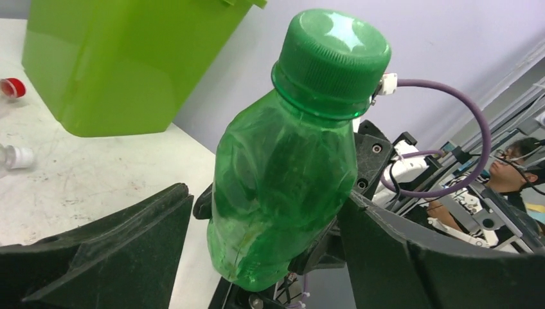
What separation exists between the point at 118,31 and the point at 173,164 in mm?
294

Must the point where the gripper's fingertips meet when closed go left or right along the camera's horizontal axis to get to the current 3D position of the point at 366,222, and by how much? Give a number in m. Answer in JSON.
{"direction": "right", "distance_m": 0.040}

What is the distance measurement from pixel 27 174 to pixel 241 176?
463mm

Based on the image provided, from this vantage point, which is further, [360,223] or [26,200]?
[26,200]

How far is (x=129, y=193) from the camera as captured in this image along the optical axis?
1.622ft

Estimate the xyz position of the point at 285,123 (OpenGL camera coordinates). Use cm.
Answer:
(0.4, 1.1, -8.6)

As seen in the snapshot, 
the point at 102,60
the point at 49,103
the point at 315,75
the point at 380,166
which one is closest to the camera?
the point at 315,75

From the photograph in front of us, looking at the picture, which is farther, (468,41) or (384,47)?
(468,41)

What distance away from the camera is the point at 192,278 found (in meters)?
0.453

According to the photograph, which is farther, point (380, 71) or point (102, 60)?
point (102, 60)

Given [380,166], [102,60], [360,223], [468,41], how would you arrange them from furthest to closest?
[468,41] → [102,60] → [380,166] → [360,223]

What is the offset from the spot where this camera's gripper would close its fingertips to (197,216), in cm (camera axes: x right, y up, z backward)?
(-4.0, -1.9, -2.3)

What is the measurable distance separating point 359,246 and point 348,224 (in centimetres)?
1.6

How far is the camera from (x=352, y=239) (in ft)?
0.391

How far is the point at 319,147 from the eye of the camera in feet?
0.287

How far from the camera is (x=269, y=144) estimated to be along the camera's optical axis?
0.298 feet

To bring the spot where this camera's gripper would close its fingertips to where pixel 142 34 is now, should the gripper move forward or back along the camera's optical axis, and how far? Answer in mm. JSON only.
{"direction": "forward", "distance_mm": 278}

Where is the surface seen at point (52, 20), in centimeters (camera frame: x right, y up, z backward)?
(-36.6, 22.9, -46.0)

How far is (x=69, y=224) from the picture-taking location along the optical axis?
39.3 centimetres

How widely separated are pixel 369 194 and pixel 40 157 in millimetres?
497

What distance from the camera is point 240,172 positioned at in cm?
10.2

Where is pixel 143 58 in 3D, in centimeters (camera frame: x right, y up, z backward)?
(-21.5, 16.7, -46.7)

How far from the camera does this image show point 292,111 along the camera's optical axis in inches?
3.28

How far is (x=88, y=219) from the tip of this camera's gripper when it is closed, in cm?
38.6

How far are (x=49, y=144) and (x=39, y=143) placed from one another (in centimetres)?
1.3

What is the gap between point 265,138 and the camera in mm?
91
